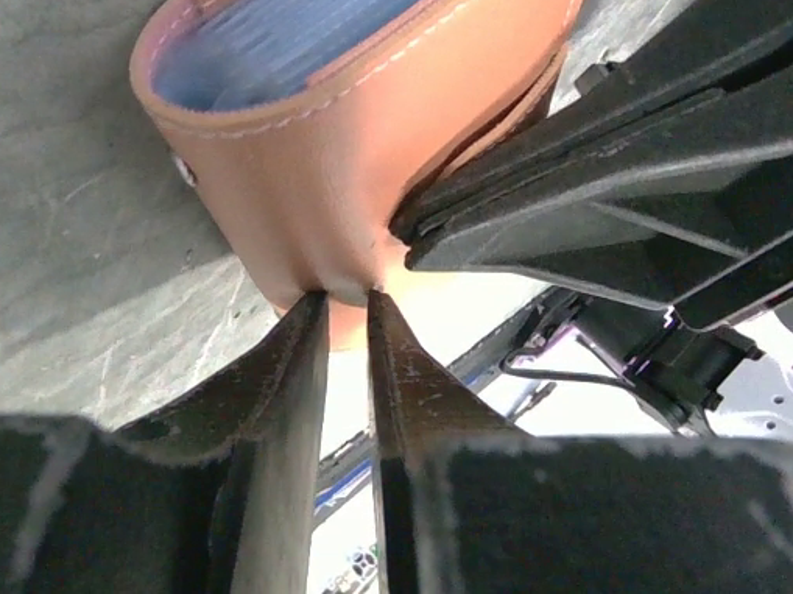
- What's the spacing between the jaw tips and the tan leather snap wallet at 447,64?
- 0.066 metres
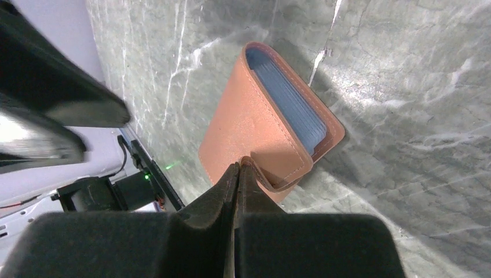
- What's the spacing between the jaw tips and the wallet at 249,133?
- 0.022 metres
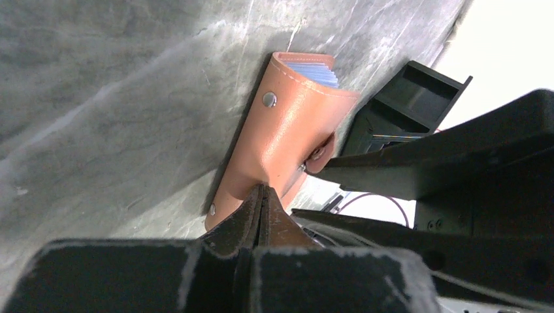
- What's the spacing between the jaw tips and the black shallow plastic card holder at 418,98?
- 0.282 metres
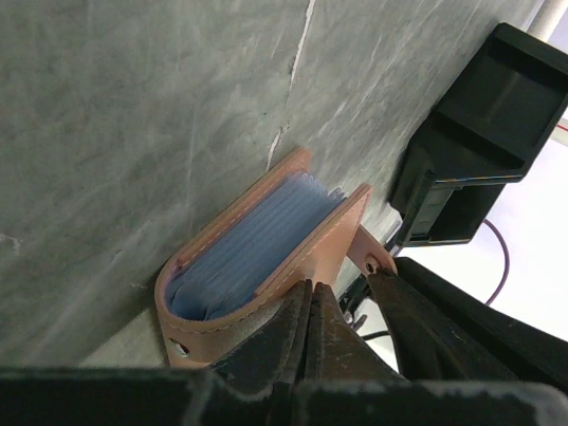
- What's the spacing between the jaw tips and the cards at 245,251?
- 0.032 metres
